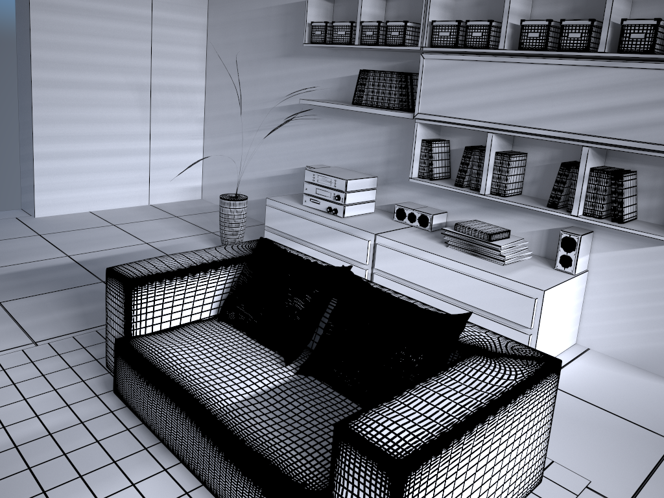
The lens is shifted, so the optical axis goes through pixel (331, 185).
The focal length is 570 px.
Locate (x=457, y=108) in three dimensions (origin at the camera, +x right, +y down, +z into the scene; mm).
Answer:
(756, -463, 3443)

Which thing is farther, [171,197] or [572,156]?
[171,197]

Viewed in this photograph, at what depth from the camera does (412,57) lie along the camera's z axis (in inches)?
158

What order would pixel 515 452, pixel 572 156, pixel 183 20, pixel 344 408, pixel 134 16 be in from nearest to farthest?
pixel 515 452 < pixel 344 408 < pixel 572 156 < pixel 134 16 < pixel 183 20

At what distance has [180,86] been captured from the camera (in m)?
5.73

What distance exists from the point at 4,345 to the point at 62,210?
2.53m

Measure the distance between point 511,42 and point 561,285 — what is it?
4.52ft

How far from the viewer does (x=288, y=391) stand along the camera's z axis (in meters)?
2.06

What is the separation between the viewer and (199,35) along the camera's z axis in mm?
5761

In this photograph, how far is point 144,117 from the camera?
553cm

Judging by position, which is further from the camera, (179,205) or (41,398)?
(179,205)

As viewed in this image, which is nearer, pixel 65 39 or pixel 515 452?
pixel 515 452

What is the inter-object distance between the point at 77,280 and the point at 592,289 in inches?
124

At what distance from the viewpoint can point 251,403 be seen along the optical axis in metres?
1.97

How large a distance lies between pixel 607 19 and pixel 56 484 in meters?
3.06

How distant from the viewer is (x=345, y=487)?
148 centimetres

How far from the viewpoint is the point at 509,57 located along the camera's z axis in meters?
3.16

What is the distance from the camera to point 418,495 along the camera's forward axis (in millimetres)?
1413

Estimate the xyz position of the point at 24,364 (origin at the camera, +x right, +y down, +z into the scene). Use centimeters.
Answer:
(-143, 83, 266)

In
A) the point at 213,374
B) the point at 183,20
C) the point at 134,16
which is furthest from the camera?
the point at 183,20

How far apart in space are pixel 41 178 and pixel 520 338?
4126mm

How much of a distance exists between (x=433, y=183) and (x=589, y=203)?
95 cm

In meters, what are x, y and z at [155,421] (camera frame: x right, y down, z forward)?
(-0.64, 0.86, 2.08)
